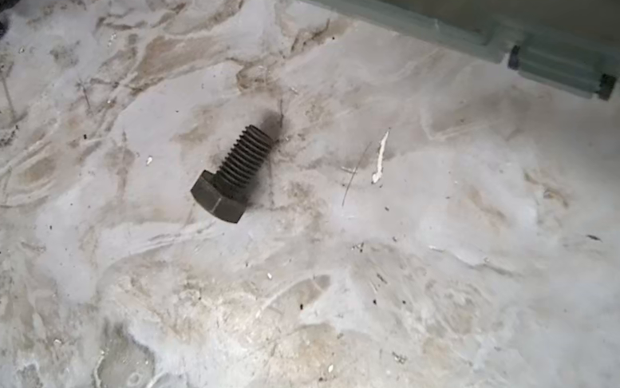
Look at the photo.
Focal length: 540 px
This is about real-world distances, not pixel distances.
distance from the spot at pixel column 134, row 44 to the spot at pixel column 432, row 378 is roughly 184 mm
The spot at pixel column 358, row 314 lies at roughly 205 mm from the camera.
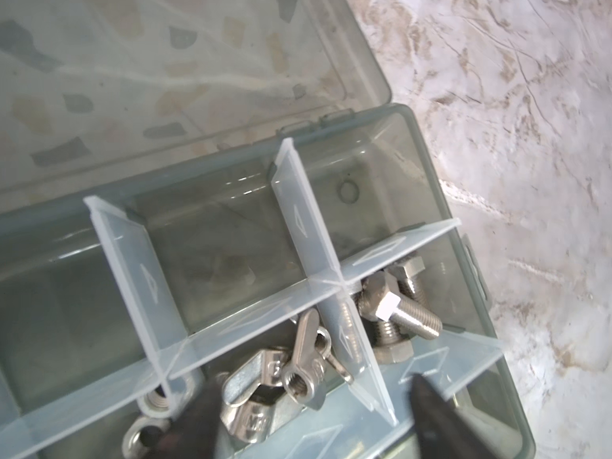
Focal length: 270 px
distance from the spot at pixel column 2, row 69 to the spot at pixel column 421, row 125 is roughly 243 mm
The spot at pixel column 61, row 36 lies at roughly 147 mm from the camera.
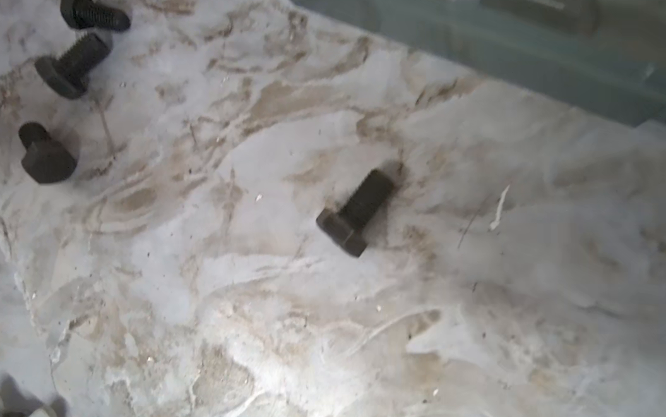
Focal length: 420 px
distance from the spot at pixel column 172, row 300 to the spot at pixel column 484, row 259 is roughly 155 mm
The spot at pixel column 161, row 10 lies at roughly 236 mm from the camera.
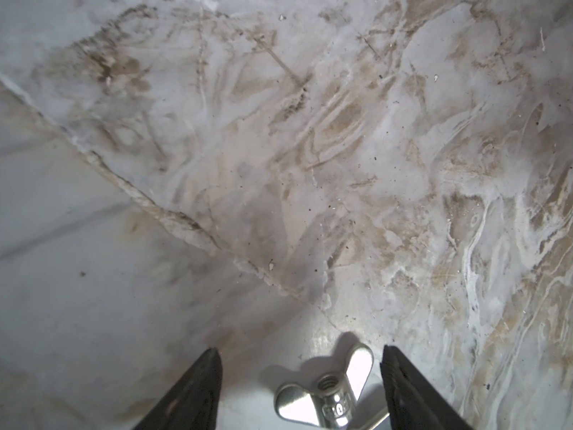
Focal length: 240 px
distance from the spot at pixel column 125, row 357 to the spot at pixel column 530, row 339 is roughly 252 mm
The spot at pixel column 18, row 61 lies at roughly 112 mm from the camera.
